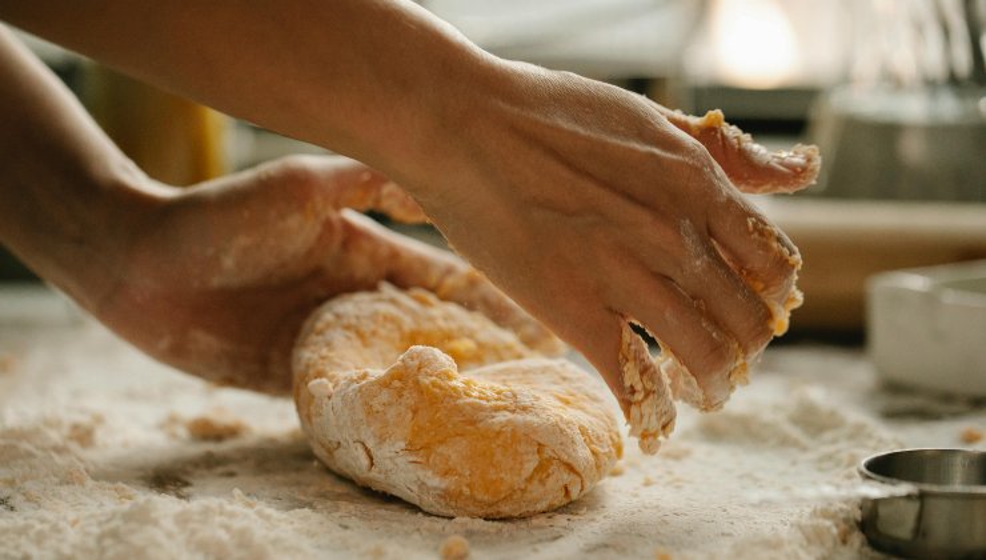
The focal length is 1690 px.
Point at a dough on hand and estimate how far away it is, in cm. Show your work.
Location: (448, 408)
Endpoints: (293, 355), (610, 464)
Apparent size = √((610 − 293)² + (464 − 355)²) = 335 px
True size ≈ 14.0 cm
Distance = focal length × true size / apparent size = 1690 × 14.0 / 335 = 70.6 cm
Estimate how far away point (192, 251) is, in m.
0.812
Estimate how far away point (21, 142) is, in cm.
82.1
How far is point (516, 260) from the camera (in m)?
0.665
